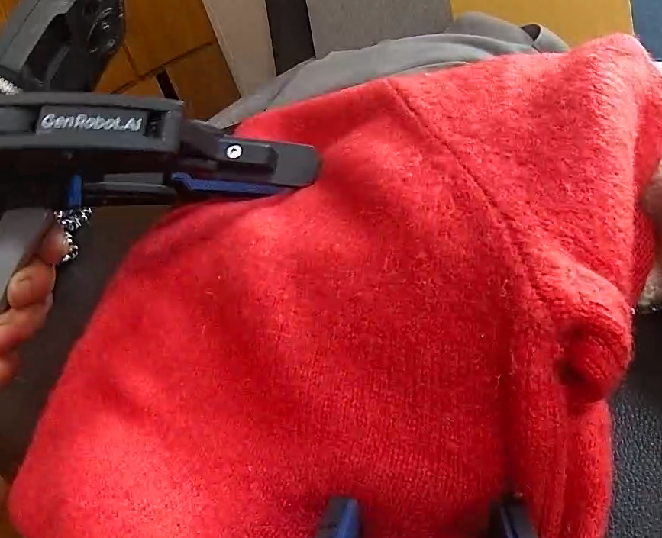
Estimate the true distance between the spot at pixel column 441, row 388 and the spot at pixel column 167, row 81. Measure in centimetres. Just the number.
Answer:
149.7
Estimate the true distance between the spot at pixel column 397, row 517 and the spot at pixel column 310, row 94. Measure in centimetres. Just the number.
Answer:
93.9
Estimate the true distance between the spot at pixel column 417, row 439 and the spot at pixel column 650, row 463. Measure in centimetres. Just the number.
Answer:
9.5
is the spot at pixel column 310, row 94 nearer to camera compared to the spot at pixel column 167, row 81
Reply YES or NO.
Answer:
YES
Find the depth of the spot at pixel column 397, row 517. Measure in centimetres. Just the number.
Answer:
11.1
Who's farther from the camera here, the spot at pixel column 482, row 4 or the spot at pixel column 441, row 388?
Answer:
spot at pixel column 482, row 4
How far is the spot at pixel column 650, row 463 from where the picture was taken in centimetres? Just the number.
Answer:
12.9
